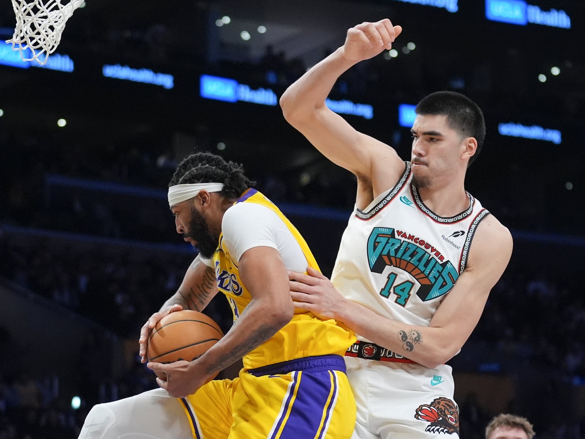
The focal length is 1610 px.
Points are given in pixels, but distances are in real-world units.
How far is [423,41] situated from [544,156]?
263 inches

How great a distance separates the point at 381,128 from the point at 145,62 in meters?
6.95

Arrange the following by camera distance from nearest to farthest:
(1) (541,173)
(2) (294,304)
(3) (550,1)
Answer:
(2) (294,304) < (3) (550,1) < (1) (541,173)

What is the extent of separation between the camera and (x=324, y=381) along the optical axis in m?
6.96

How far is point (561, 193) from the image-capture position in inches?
2018

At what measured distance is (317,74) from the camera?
7.55m

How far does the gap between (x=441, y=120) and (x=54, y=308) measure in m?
21.5

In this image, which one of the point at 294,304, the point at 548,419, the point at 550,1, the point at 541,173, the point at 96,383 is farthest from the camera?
the point at 541,173

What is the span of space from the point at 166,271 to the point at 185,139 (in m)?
12.2

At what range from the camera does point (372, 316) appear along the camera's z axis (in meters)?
7.52

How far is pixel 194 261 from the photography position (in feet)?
28.5

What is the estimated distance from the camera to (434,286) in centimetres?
788

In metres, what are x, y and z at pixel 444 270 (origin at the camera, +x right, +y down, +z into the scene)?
(0.75, 0.25, 7.91)

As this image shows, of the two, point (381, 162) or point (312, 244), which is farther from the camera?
point (312, 244)

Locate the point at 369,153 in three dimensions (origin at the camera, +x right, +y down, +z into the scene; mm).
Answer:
(383, -329, 8051)

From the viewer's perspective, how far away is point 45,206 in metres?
34.8

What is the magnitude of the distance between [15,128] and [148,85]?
10559 mm

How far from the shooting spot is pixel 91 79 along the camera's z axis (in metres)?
34.3

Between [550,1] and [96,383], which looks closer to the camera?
[96,383]

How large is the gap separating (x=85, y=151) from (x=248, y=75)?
20.4 ft

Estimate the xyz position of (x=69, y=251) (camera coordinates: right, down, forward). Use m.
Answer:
(-4.42, 0.62, 31.86)

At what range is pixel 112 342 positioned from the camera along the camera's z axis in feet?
89.9

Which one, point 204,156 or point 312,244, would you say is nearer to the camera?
point 204,156
